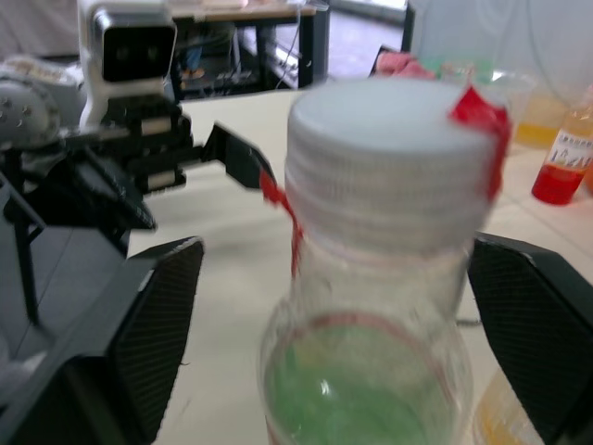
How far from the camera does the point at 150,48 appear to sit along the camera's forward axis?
0.21 meters

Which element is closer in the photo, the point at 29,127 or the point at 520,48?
the point at 29,127

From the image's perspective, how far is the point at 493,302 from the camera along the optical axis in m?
0.08

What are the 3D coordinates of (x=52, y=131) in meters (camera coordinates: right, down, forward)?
(-0.180, -0.064, 0.263)

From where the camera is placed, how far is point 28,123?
0.25 meters

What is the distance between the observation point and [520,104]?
0.43 metres

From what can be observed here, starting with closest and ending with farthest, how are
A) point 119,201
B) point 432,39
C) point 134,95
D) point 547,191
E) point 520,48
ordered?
point 119,201 < point 134,95 < point 547,191 < point 520,48 < point 432,39

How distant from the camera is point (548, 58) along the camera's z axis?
461mm

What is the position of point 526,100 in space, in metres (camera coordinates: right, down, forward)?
(0.277, -0.142, 0.433)

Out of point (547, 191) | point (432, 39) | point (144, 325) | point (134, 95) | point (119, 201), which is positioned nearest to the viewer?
point (144, 325)

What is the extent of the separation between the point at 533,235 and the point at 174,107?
33.9 cm

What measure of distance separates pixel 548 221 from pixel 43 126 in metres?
0.46

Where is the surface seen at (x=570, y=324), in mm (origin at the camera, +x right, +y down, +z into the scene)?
(48, 19, 63)

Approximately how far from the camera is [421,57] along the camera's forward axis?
67.1 centimetres

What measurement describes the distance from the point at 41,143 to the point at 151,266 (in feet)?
0.84

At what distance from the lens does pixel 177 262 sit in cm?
8.1

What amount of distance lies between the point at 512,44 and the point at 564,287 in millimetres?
557

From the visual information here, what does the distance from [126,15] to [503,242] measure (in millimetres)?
210

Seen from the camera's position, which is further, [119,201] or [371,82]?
[119,201]

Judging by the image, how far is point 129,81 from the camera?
22.2 centimetres

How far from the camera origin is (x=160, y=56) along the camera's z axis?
0.22 m

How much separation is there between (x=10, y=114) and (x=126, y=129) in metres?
0.10
